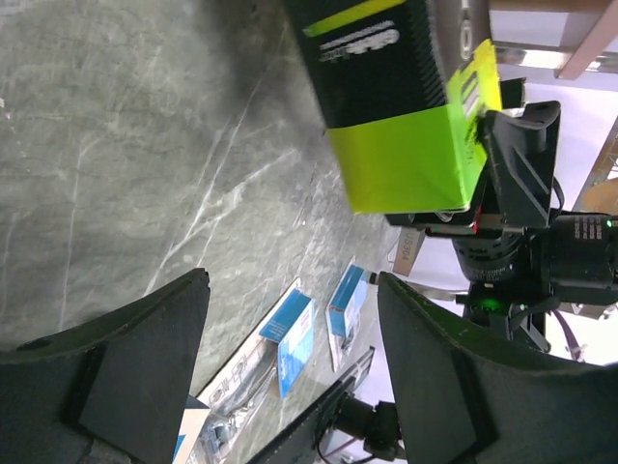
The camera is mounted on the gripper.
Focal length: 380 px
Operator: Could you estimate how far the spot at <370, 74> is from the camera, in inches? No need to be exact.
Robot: 6in
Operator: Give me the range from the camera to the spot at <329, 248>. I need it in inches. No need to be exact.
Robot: 18in
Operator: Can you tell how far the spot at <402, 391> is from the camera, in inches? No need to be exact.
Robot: 4in
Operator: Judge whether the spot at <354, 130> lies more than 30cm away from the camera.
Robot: no
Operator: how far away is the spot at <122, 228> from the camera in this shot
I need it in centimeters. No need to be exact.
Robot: 18cm
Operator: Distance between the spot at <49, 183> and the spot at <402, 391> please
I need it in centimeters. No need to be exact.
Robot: 14cm
